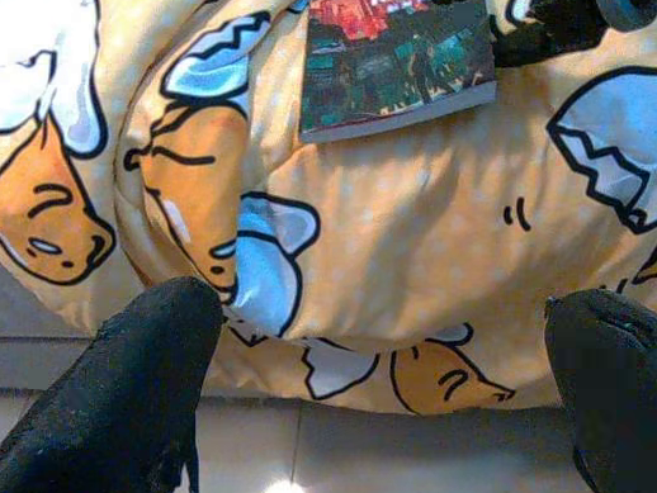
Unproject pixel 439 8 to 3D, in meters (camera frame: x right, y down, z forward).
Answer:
(0.084, -0.180, 0.397)

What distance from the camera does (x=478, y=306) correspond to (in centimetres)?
44.2

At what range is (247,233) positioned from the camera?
17.60 inches

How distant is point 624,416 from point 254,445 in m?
0.864

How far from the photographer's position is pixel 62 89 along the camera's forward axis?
0.431 meters

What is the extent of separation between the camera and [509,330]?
0.511m

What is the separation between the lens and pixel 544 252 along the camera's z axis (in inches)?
15.56

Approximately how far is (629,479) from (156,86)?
0.415m

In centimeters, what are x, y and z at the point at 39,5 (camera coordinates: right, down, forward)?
(-32.2, -26.9, 59.2)

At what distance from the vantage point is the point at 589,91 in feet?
1.200

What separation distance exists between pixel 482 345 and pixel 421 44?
310 mm

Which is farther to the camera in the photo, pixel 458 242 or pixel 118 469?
pixel 458 242

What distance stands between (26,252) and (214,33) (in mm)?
252

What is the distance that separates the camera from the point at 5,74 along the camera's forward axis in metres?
0.497

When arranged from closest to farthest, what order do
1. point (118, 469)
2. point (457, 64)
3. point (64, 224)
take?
point (118, 469), point (457, 64), point (64, 224)

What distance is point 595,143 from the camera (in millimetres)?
366

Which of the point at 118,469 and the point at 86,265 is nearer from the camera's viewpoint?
the point at 118,469
